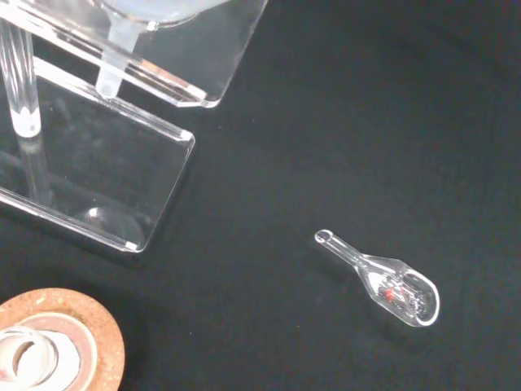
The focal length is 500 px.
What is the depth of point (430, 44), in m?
0.486
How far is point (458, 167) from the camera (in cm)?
44.9
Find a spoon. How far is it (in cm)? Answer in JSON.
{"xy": [384, 283], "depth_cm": 37.6}
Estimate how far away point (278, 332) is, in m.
0.344
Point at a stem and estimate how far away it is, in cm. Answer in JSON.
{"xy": [112, 61], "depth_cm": 17.1}
